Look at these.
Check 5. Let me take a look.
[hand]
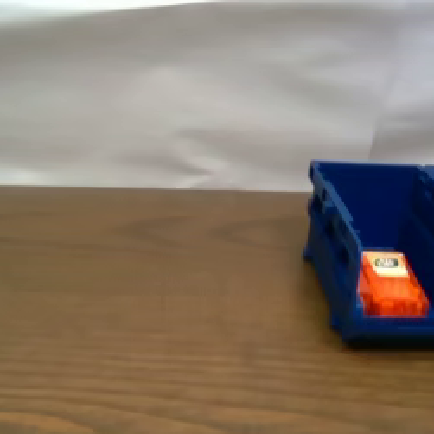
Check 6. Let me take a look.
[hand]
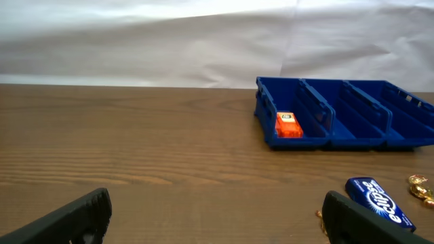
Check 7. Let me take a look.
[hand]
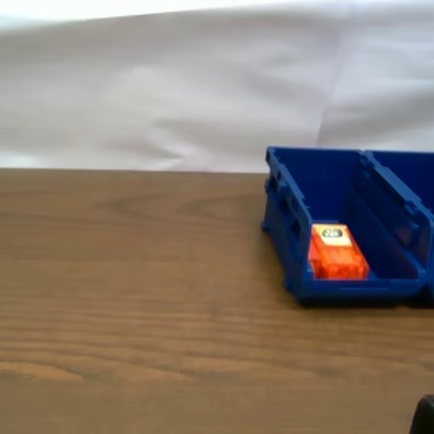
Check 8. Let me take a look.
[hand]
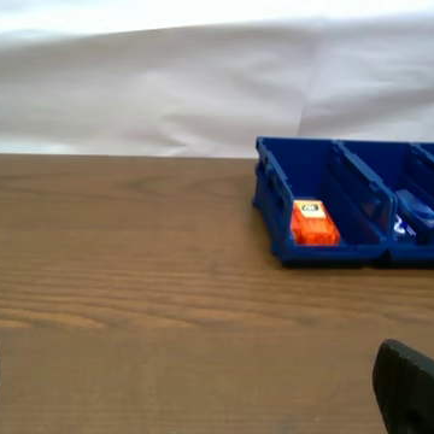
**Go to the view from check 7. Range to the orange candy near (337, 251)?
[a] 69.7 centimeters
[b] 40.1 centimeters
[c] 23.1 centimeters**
b

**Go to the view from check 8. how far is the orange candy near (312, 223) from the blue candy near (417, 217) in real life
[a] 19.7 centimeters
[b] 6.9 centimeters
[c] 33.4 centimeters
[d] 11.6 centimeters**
d

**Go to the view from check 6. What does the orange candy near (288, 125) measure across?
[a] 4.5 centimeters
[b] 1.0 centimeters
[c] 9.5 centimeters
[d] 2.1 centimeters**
a

